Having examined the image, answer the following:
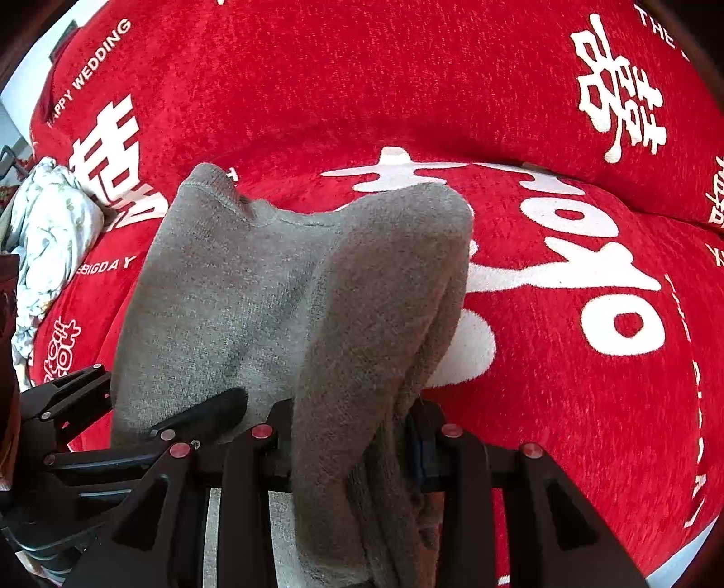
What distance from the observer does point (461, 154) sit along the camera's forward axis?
0.941 ft

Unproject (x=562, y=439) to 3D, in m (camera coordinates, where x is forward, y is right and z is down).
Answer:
(0.126, 0.132, 0.084)

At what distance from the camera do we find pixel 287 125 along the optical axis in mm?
274

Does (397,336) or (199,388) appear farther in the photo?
(199,388)

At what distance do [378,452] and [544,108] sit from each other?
0.338 meters

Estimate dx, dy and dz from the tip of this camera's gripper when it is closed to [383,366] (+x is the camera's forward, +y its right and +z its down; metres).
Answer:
(-0.053, 0.007, -0.020)

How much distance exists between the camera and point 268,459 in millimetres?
70

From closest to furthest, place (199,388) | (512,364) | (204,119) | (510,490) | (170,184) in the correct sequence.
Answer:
(510,490)
(199,388)
(512,364)
(204,119)
(170,184)

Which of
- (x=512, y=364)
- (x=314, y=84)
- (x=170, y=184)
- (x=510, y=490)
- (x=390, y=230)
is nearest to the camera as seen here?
(x=510, y=490)

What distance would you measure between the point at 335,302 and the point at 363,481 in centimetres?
5.9

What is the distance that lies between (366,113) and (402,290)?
0.865 ft

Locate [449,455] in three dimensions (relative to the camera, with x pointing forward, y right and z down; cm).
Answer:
(7.1, 2.8, 4.4)

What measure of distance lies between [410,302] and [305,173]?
0.324 meters

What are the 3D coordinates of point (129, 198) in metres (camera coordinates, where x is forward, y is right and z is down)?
(0.418, -0.487, -0.238)

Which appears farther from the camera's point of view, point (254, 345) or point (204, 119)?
point (204, 119)

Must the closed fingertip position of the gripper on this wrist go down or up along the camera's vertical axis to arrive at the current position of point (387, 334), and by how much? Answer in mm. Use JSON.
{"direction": "up", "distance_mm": 29}

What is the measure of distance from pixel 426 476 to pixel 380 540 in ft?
0.100

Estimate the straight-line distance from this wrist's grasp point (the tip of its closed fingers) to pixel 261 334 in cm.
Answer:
5.2

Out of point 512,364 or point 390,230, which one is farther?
point 512,364

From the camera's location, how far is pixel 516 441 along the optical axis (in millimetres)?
134

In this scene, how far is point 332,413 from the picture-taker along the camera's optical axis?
2.98 inches

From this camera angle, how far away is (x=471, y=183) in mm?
269

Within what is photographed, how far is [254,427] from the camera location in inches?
3.13

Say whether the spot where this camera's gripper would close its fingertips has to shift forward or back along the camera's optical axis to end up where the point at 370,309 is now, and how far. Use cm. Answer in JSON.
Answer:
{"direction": "back", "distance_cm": 4.5}

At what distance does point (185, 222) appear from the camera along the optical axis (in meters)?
0.146

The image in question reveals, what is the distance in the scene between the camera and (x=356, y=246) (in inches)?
3.86

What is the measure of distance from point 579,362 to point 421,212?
163 mm
